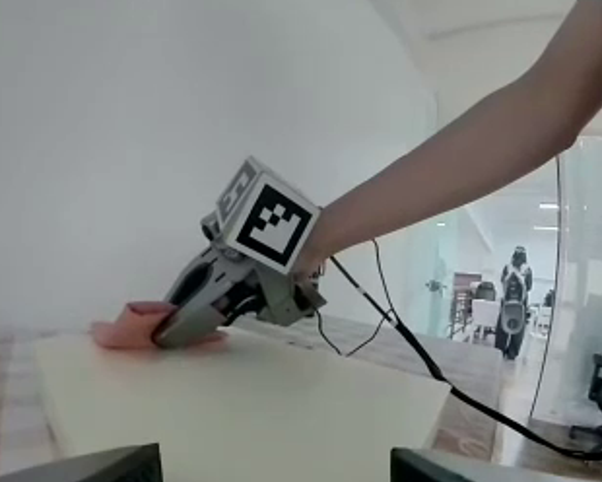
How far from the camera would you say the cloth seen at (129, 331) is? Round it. 23 centimetres
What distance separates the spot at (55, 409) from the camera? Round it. 12 centimetres
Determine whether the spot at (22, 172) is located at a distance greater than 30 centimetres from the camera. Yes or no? Yes
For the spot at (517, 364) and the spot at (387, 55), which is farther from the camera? The spot at (517, 364)
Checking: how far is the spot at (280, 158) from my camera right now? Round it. 92 centimetres
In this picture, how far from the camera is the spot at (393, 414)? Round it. 15 centimetres
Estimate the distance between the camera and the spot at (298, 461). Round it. 11 centimetres
